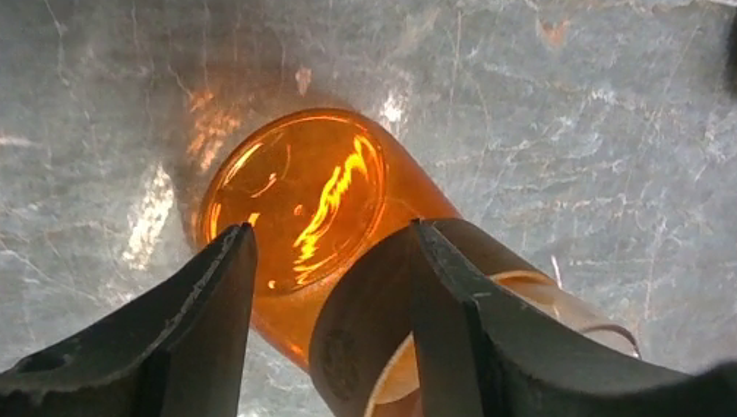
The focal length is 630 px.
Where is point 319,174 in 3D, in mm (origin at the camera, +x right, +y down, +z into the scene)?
(-15, -10, 184)

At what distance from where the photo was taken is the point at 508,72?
0.919 feet

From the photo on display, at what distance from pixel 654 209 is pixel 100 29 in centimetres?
34.4

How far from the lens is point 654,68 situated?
1.106 feet

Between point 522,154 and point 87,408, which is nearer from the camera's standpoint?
point 87,408

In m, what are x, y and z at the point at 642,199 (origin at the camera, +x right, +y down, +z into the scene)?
(0.165, -0.006, 0.390)

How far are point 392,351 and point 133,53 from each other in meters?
0.121

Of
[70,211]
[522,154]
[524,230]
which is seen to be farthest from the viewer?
[524,230]

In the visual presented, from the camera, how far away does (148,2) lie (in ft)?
0.607

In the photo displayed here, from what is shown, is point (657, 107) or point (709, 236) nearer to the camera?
point (657, 107)

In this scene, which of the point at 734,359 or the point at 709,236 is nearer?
the point at 709,236

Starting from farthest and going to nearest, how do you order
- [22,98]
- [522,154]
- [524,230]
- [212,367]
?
[524,230] > [522,154] > [22,98] > [212,367]

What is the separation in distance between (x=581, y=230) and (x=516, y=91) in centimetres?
11.7

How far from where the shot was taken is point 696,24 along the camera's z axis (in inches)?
13.41

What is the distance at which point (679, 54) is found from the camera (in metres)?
0.345

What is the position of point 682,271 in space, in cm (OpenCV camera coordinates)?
(22.1, 4.4, 46.2)

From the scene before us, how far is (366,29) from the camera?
23.1 cm

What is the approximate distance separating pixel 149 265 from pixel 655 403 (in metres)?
0.209

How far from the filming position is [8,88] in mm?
175

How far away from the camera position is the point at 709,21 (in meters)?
0.346

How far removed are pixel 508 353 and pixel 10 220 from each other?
173mm

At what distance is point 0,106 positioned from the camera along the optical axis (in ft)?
0.577

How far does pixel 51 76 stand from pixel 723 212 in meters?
0.442
